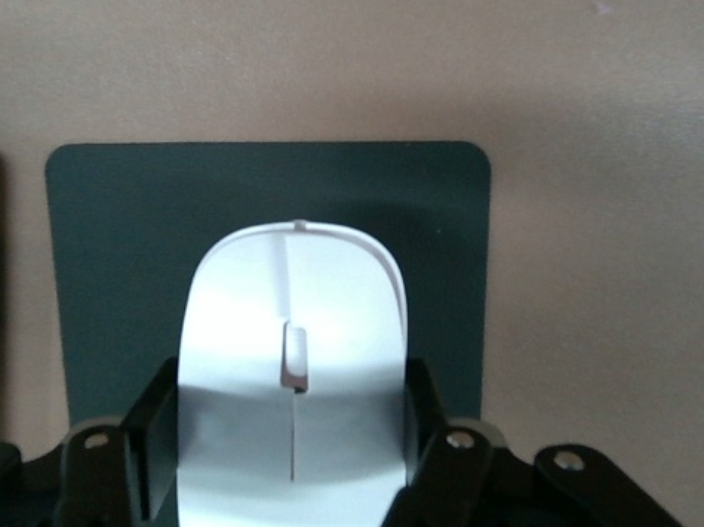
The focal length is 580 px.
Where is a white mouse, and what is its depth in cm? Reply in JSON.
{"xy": [291, 360], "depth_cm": 14.0}
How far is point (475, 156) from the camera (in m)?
0.205
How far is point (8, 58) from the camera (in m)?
0.205
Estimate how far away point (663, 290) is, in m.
0.212
